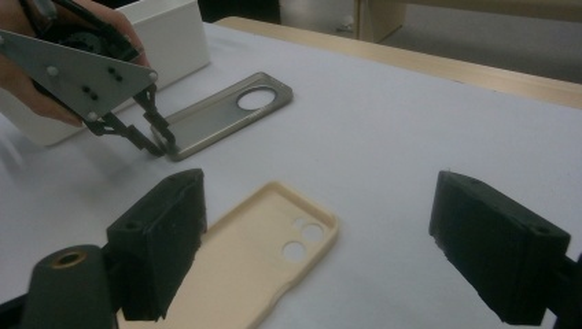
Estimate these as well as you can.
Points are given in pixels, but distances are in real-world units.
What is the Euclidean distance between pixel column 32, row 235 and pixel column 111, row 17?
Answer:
~204 mm
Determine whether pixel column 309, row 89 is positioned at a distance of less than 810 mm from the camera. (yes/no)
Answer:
yes
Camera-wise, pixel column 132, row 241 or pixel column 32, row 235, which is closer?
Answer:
pixel column 132, row 241
